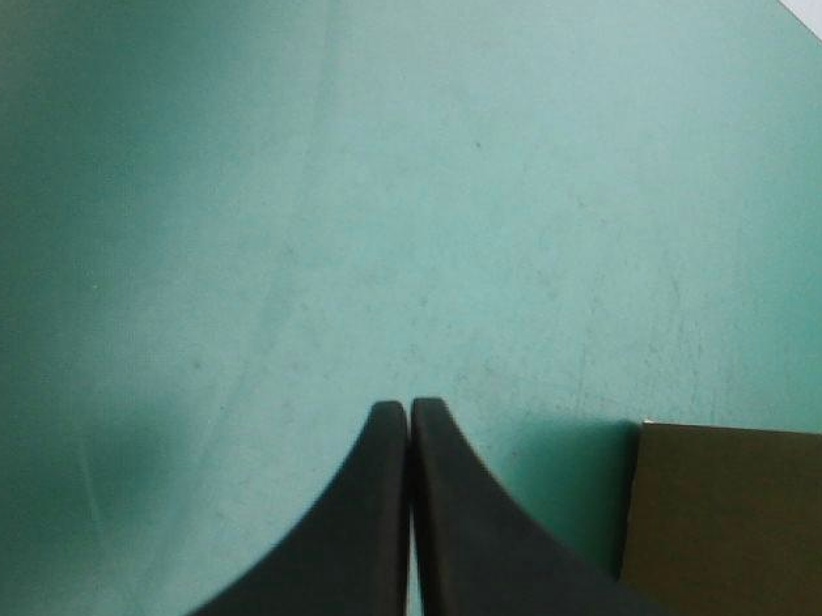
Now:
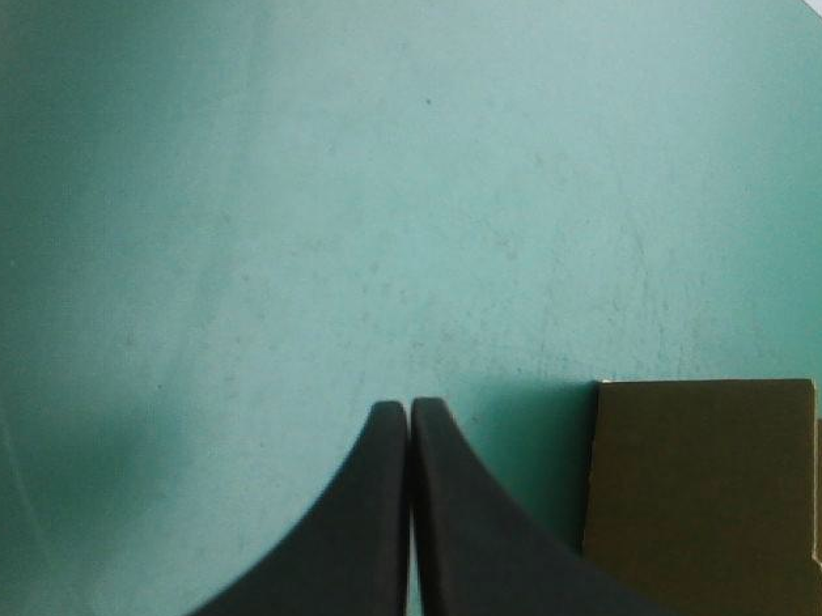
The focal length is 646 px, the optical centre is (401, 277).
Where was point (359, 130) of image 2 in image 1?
[413, 170]
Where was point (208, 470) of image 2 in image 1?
[264, 492]
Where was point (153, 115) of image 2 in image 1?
[227, 152]
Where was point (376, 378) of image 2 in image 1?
hidden
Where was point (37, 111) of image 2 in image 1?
[124, 146]
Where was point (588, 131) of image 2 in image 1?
[627, 176]
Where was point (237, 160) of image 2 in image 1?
[301, 195]
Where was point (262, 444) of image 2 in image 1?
[314, 469]
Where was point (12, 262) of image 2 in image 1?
[95, 285]
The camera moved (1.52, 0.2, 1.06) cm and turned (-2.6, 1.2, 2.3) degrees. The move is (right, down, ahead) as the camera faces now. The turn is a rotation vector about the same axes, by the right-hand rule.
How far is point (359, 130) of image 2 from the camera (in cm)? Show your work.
Match in image 1: (413, 170)
Lens distortion: small
Corrected for the turn = (413, 170) rotated by (2.6, -1.2, -2.3) degrees = (395, 140)
Parallax in x = 395 - 359 = 36 px
Pixels from centre = 395 - 401 = -6 px
Depth = (focal length * move right - pixels from centre * move ahead) / parallax = (646 * 1.52 - (-6) * 1.06) / 36 = (981.92 - (-6.36)) / 36 = 988.28 / 36 = 27.5 cm
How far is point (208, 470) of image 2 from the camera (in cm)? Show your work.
Match in image 1: (264, 492)
Lens distortion: small
Corrected for the turn = (264, 492) rotated by (2.6, -1.2, -2.3) degrees = (260, 466)
Parallax in x = 260 - 208 = 52 px
Pixels from centre = 260 - 401 = -141 px
Depth = (focal length * move right - pixels from centre * move ahead) / parallax = (646 * 1.52 - (-141) * 1.06) / 52 = (981.92 - (-149.46)) / 52 = 1131.38 / 52 = 21.8 cm
